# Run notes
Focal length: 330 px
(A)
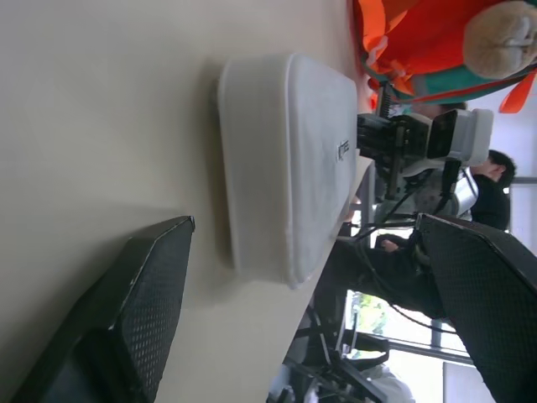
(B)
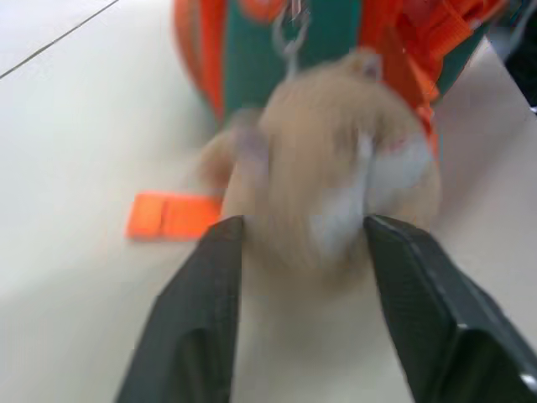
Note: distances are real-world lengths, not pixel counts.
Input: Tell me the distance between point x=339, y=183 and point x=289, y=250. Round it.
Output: 2 centimeters
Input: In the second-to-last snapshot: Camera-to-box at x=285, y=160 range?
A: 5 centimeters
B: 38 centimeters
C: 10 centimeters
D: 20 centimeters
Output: C
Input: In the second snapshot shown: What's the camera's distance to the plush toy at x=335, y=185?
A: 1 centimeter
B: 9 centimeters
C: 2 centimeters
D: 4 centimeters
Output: B
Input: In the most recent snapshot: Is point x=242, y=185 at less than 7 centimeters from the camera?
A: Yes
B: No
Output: B
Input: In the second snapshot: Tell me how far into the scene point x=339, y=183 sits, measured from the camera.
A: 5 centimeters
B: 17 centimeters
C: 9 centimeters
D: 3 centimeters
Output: C
